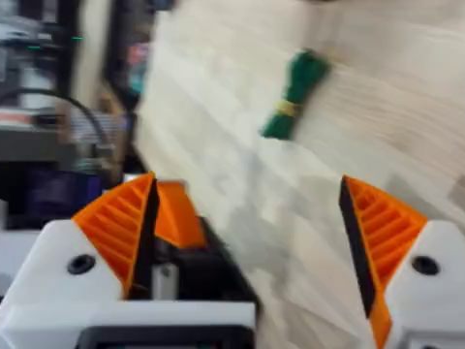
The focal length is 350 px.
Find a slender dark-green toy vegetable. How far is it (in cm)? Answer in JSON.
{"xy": [309, 64], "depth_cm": 35.3}
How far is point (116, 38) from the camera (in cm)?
187.7
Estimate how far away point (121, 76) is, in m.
1.76
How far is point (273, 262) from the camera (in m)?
0.42
